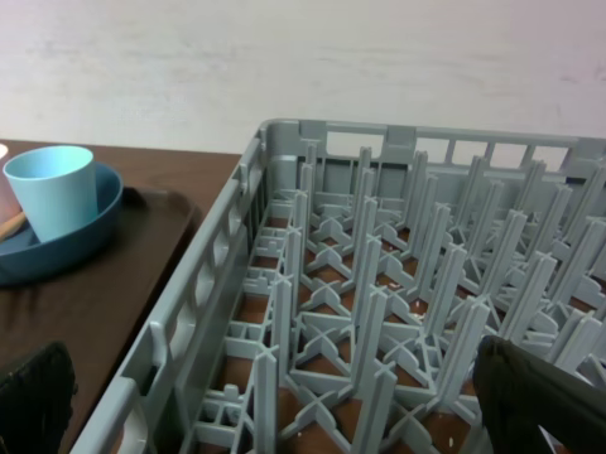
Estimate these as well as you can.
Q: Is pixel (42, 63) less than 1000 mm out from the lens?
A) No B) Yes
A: B) Yes
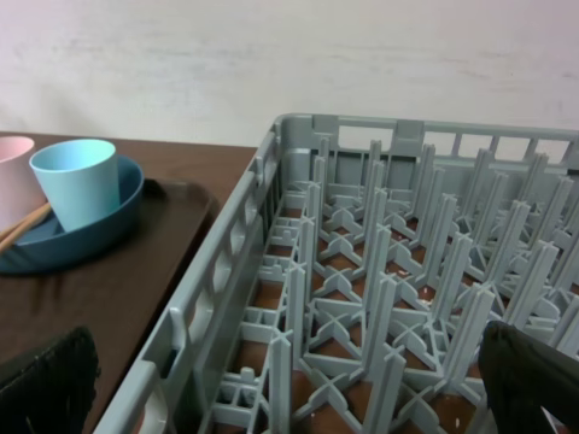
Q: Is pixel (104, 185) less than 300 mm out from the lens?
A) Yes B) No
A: B) No
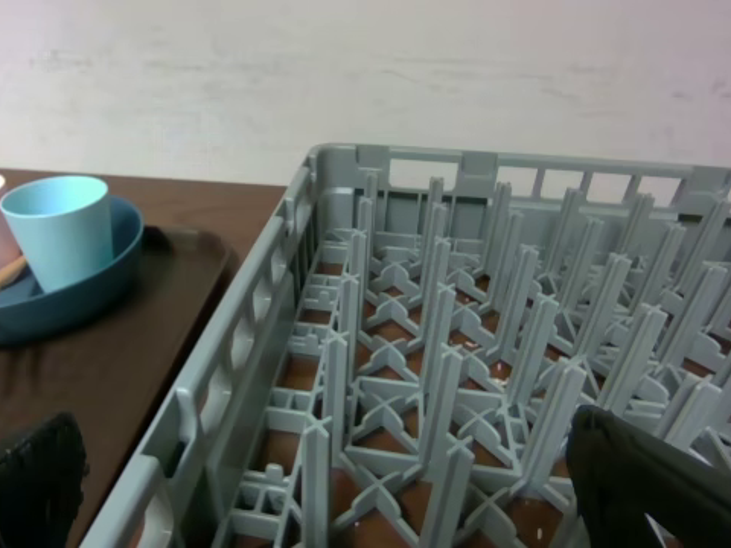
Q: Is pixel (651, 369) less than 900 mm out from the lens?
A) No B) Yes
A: B) Yes
